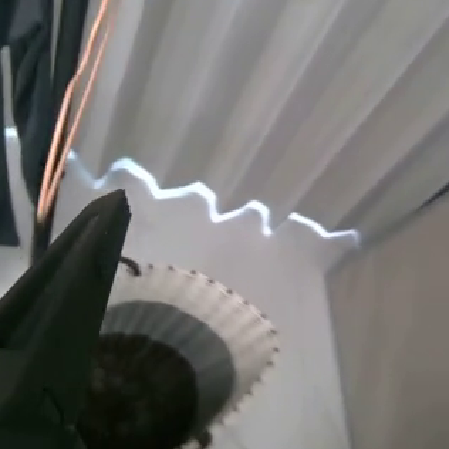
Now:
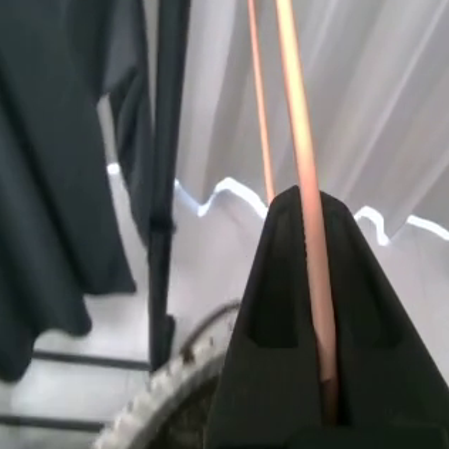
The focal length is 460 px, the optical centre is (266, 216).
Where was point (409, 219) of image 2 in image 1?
[291, 215]
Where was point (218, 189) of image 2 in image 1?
[115, 167]
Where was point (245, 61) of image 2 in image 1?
[150, 46]
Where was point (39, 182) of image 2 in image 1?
out of view
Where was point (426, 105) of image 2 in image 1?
[312, 112]
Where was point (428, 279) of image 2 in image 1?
[303, 270]
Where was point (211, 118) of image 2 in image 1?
[112, 95]
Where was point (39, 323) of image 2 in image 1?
out of view
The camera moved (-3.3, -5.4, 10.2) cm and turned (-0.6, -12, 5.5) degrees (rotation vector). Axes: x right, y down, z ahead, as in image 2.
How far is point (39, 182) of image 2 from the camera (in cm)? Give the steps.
Match in image 1: out of view, so can't triangulate
Estimated depth: about 51.3 cm
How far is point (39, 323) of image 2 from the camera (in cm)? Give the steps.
Match in image 1: out of view, so can't triangulate
Estimated depth: about 75.0 cm
